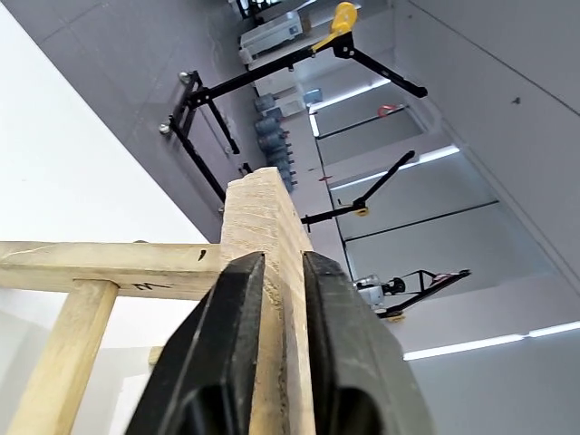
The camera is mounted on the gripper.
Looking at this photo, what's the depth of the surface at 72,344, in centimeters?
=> about 12.7 centimeters
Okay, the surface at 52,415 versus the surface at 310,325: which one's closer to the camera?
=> the surface at 310,325
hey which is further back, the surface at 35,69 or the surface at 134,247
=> the surface at 35,69
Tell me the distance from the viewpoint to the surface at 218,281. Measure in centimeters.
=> about 7.5 centimeters
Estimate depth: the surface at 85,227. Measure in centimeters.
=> about 28.0 centimeters
